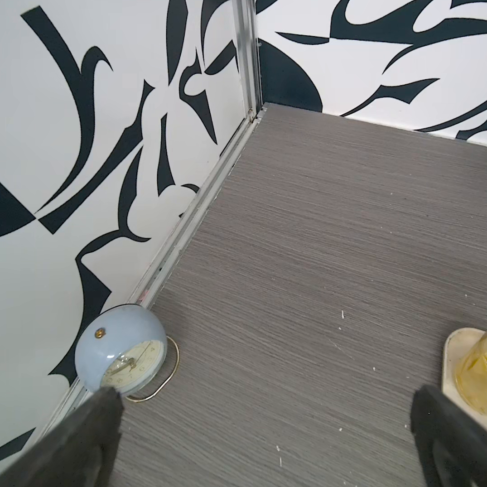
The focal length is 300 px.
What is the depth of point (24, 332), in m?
0.326
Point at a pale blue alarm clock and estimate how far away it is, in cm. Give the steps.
Location: (121, 350)
Opposite edges: (96, 317), (144, 385)
Span in the image = sqrt((144 - 96)**2 + (385 - 317)**2) = 83 px
True span ~ 8.5 cm
Distance = focal length * true span / span in the image = 300 * 8.5 / 83 = 30.7 cm
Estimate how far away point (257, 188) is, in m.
0.513
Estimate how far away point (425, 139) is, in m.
0.552
